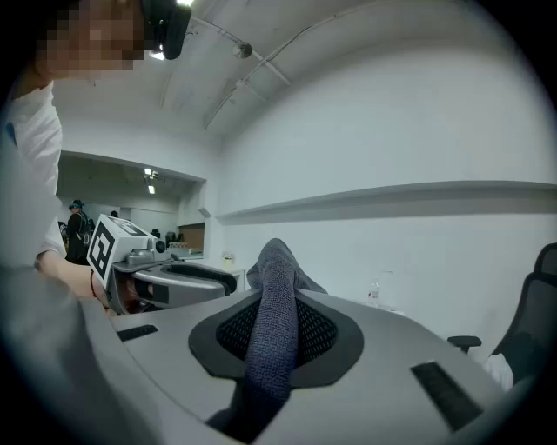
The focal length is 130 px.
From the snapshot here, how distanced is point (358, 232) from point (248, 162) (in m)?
1.506

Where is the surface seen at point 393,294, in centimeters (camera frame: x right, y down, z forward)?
(71.4, 43.7, 61.2)

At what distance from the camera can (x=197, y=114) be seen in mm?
1685

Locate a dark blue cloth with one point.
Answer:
[271, 313]

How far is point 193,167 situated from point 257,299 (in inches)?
99.88

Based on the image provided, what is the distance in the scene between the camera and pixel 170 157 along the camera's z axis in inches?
61.72

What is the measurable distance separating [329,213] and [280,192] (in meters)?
0.467

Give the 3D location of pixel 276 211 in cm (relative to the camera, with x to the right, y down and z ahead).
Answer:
(-4.2, -14.2, 140.2)

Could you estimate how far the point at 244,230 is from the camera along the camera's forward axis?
70.22 inches

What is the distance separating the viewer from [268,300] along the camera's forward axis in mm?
79

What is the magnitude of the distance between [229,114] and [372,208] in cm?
248.1

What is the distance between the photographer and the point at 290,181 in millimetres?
1103

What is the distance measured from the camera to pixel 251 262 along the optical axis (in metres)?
1.604

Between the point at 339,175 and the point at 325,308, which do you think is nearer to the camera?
the point at 325,308

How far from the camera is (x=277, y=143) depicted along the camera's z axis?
127.2 centimetres

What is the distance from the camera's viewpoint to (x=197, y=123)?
71.87 inches

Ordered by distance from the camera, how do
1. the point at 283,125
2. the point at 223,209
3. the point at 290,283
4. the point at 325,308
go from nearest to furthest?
the point at 325,308, the point at 290,283, the point at 283,125, the point at 223,209

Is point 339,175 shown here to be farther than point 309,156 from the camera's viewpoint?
No
